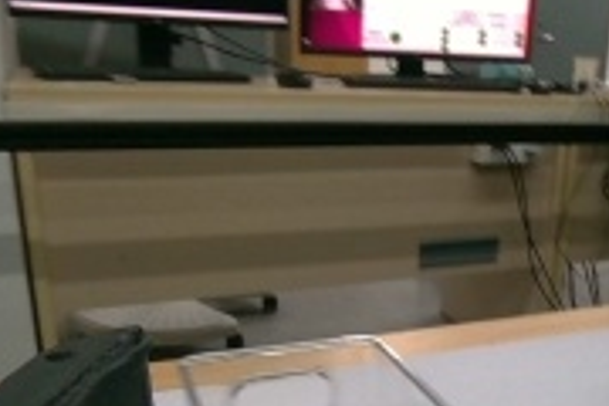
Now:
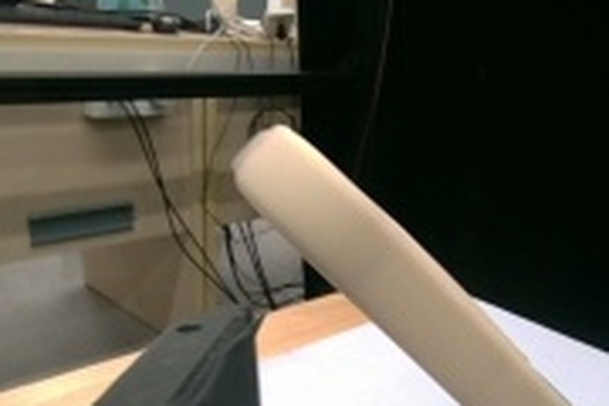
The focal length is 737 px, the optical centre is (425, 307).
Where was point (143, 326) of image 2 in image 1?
hidden
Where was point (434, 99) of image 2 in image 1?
out of view
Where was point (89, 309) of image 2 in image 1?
hidden
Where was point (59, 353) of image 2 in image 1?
hidden
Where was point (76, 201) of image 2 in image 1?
[456, 232]
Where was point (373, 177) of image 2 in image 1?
out of view
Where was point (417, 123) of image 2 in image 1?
out of view
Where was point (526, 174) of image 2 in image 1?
out of view
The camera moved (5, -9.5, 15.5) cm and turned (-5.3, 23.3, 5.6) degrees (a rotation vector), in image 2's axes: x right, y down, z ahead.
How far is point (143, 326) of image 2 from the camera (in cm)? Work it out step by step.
In image 1: hidden, so can't triangulate
Estimated depth ≈ 192.1 cm
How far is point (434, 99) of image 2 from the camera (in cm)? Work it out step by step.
In image 1: out of view, so can't triangulate
Estimated depth ≈ 156.5 cm
